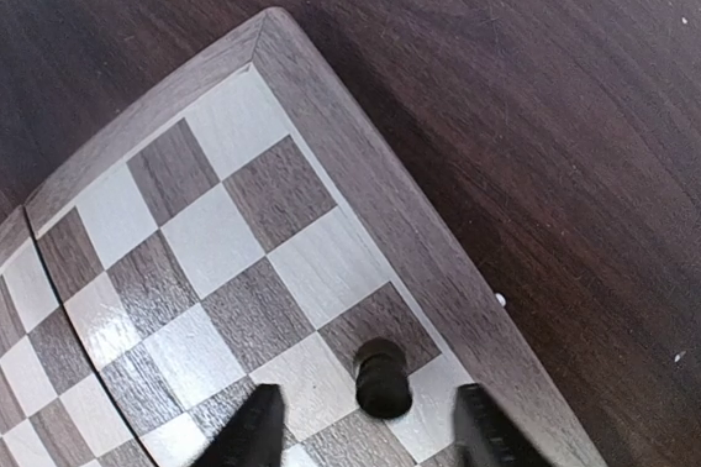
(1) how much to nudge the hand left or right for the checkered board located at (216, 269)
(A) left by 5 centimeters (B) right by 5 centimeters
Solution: A
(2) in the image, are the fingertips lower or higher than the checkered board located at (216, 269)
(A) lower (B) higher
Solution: A
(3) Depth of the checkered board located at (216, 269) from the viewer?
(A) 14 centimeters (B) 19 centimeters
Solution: A
